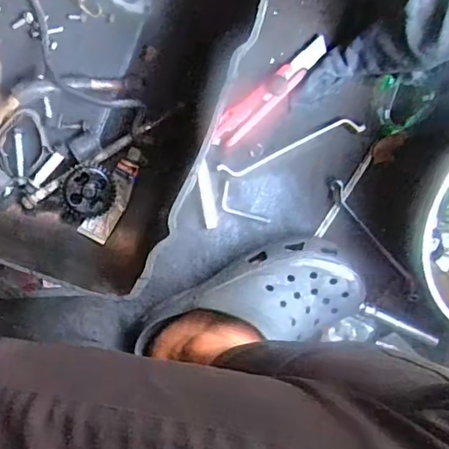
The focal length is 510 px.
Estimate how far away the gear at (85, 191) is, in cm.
55.7
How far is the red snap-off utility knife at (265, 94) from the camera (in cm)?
58.4
